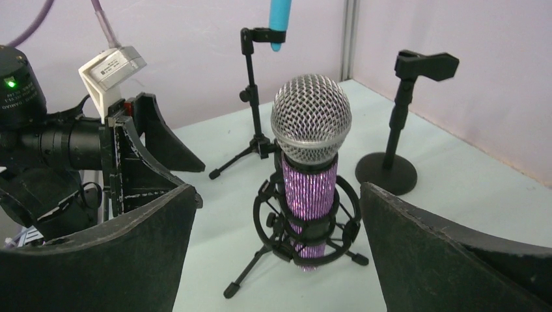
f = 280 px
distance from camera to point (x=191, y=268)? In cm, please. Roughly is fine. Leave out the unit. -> 40
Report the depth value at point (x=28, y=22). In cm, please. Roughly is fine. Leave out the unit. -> 53
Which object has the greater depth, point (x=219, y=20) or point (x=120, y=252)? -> point (x=219, y=20)
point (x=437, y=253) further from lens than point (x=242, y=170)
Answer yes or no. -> No
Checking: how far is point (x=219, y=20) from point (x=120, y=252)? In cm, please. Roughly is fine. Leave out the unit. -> 70
